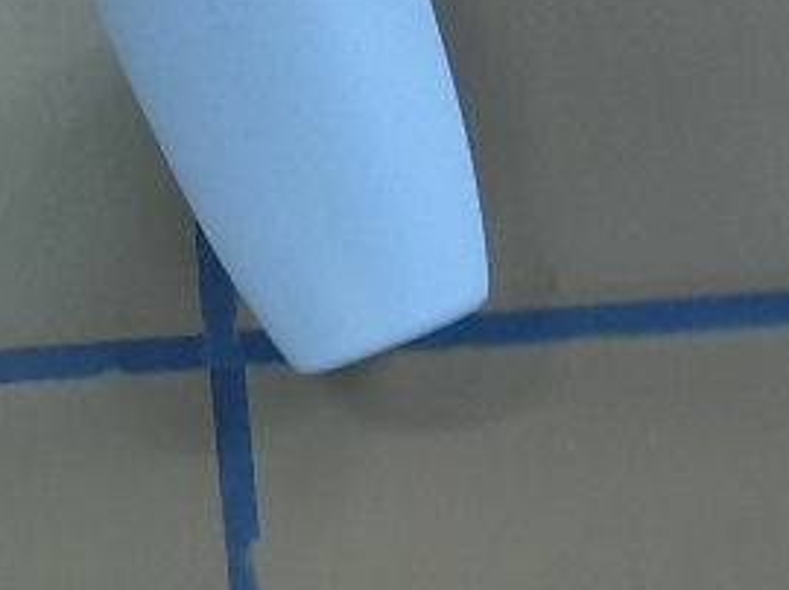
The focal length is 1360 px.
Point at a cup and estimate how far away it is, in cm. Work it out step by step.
Position in the image: (273, 30)
Opposite edges: (173, 173), (449, 67)
Span in pixels = sqrt((449 - 173)**2 + (173 - 67)**2) = 296 px
Actual span ~ 7.1 cm
Distance from the camera = focal length * actual span / span in pixels = 1360 * 7.1 / 296 = 32.6 cm
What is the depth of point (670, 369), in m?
0.38
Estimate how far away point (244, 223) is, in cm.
33.3
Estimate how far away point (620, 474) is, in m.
0.38
